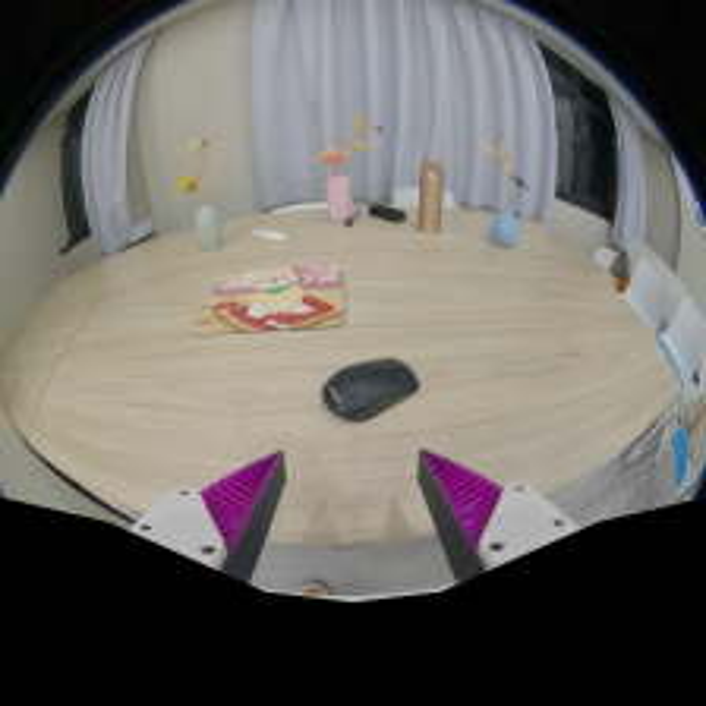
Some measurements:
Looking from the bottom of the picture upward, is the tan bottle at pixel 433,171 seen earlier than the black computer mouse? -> No.
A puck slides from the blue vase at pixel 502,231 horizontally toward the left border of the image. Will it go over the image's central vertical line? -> Yes.
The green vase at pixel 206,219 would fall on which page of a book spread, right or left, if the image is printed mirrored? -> Right.
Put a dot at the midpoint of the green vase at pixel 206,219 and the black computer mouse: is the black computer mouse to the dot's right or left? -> Right.
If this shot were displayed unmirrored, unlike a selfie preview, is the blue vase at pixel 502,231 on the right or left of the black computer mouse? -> Right.
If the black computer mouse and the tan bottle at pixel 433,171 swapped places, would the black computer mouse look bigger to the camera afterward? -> No.
